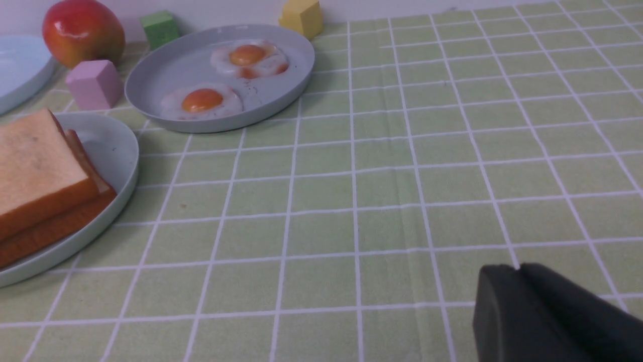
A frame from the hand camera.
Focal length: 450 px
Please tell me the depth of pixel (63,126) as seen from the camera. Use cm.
Approximately 41.5 cm.

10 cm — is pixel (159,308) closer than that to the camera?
Nope.

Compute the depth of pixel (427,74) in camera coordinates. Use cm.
Approximately 43.2 cm.

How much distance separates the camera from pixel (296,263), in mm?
Approximately 290 mm.

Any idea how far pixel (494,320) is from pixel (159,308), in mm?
Approximately 236 mm.

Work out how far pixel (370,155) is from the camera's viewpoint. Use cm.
Approximately 35.8 cm.

